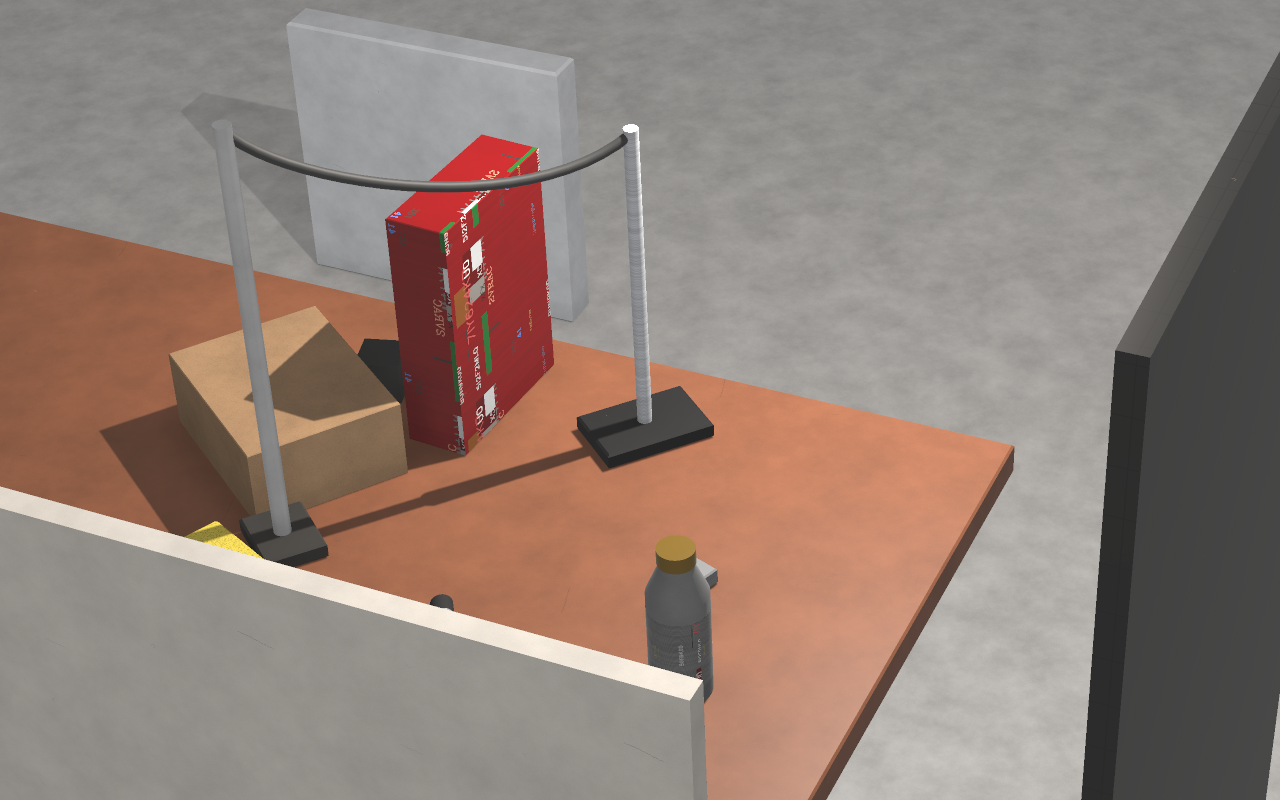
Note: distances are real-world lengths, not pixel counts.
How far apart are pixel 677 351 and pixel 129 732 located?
2.073m

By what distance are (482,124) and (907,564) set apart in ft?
5.904

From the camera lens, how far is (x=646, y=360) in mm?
2278

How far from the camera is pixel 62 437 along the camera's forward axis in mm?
2358

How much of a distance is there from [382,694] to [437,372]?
566mm

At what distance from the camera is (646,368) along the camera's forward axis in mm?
2282

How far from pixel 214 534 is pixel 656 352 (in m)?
1.765

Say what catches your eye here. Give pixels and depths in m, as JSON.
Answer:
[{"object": "bottle", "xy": [679, 613], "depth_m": 1.985}]

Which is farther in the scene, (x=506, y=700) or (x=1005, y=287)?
(x=1005, y=287)

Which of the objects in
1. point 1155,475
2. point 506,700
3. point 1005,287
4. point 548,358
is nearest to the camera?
point 1155,475

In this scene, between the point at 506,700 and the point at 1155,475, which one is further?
the point at 506,700

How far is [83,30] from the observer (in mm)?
4796

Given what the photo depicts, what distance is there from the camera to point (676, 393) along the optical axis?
2349 mm

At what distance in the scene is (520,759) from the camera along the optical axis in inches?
67.94

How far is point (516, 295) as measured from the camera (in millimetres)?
2320

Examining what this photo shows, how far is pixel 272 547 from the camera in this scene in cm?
219.6

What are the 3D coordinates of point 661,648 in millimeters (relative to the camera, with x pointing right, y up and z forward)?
(16, -186, 2010)

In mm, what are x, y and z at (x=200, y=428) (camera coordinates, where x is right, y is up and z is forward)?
(-378, -25, 2311)
